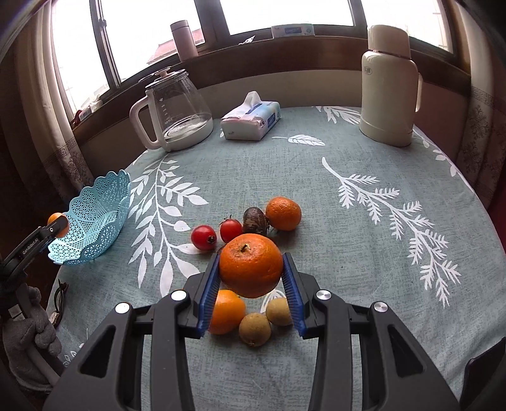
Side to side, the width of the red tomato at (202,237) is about 30 mm.
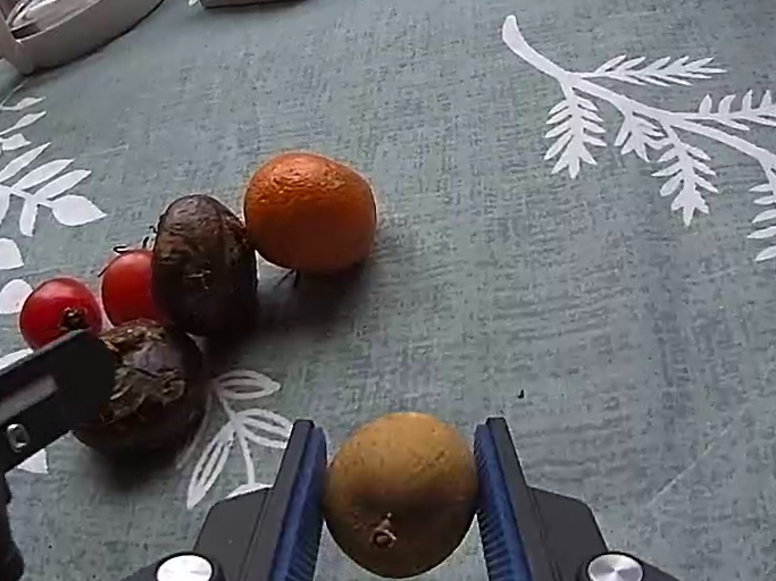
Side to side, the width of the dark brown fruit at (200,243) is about 29 mm.
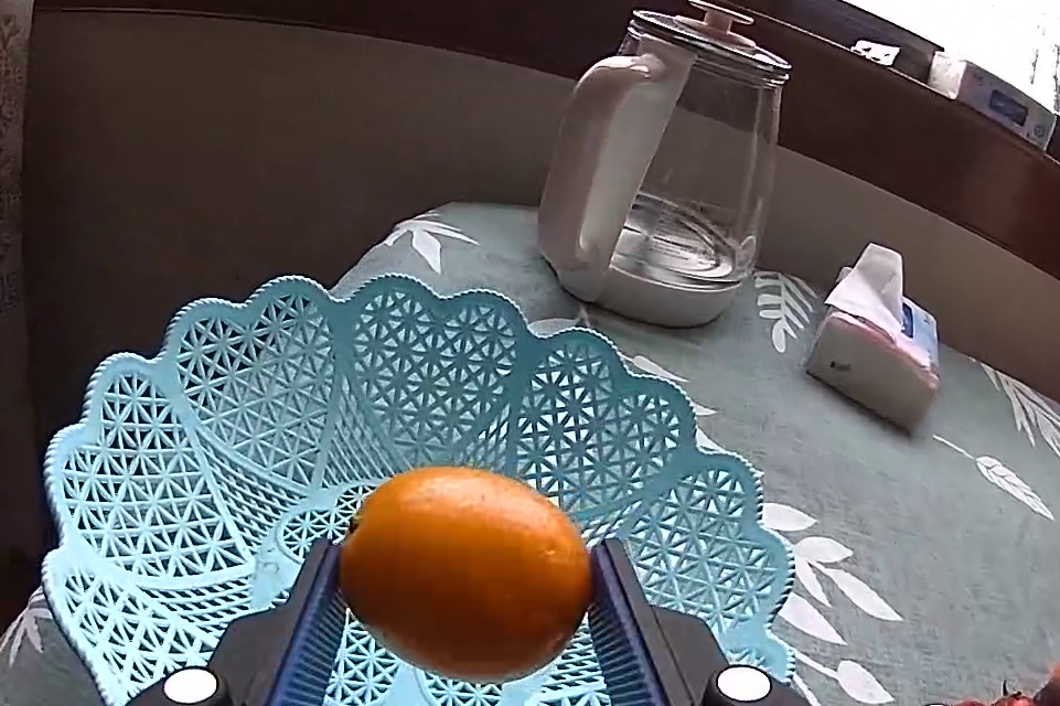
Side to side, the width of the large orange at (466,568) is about 41 mm.
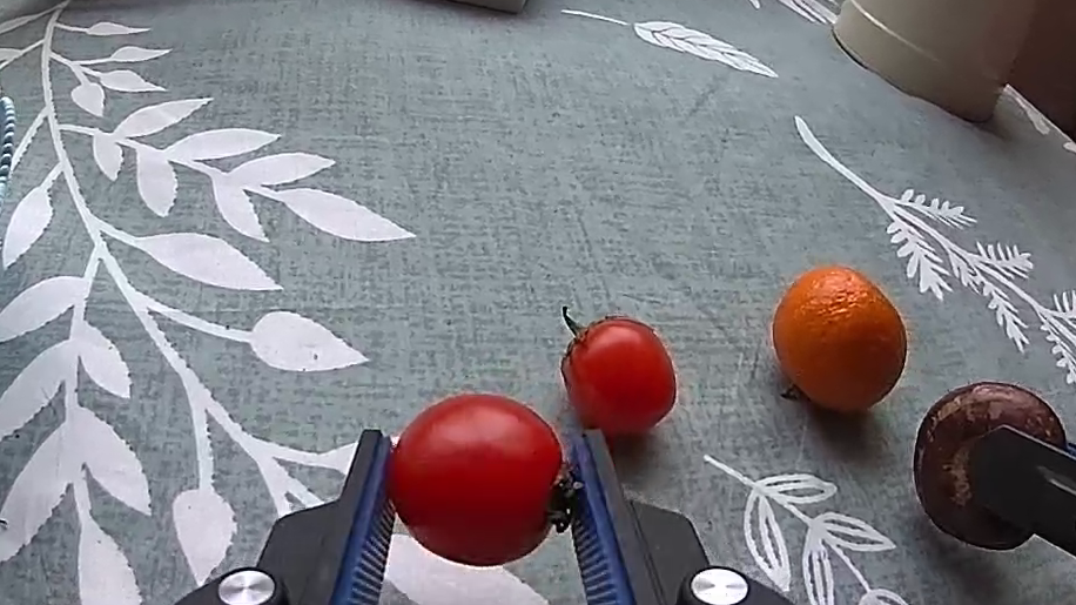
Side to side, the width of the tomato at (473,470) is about 26 mm.
